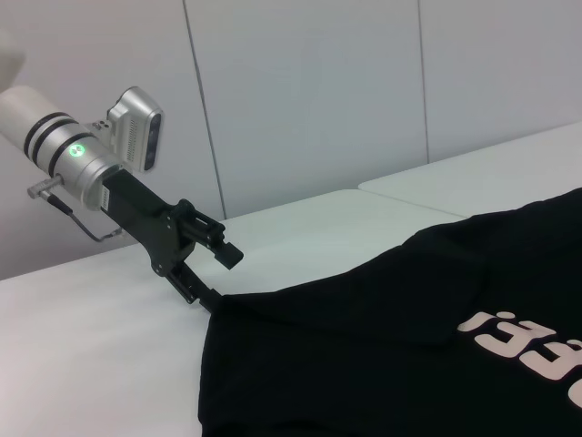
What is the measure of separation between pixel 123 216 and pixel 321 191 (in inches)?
19.48

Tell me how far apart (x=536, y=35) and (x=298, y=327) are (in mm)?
841

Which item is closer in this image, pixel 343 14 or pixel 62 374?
pixel 62 374

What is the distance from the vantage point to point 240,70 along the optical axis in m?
0.842

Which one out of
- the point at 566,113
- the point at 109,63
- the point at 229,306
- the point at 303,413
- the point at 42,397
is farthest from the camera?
the point at 566,113

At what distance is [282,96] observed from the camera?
0.876m

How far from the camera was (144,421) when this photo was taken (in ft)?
1.252

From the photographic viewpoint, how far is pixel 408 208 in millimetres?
750

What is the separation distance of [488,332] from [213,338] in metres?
0.216

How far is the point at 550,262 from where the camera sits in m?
0.510

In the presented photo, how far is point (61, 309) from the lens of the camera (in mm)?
586

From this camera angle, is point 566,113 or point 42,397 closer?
point 42,397

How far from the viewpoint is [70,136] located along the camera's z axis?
48.9 centimetres

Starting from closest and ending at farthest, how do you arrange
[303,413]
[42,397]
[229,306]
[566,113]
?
[303,413] < [42,397] < [229,306] < [566,113]

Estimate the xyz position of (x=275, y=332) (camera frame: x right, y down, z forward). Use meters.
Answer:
(-0.017, 0.092, 0.449)

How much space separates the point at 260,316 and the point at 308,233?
243 millimetres

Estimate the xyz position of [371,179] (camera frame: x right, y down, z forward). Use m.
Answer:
(0.133, -0.071, 0.974)

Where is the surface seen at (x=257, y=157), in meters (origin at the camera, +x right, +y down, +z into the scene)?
(-0.062, -0.101, 0.883)

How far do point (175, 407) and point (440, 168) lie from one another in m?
0.667

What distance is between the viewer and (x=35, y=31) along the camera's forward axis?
2.390ft

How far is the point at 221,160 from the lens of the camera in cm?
86.1

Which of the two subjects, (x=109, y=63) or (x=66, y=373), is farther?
(x=109, y=63)

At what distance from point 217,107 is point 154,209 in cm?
39.7
